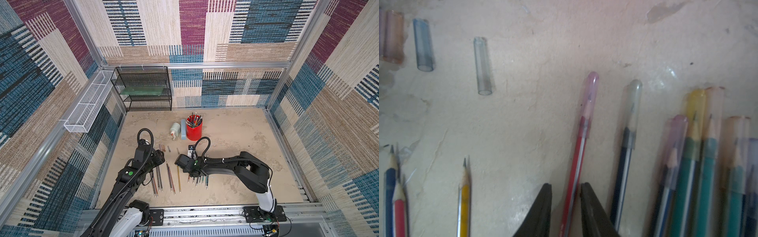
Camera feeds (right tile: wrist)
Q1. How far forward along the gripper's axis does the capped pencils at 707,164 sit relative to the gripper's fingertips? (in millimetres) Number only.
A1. 5

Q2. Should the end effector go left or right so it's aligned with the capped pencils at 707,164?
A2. right

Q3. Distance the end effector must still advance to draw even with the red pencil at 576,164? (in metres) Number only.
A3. 0.012

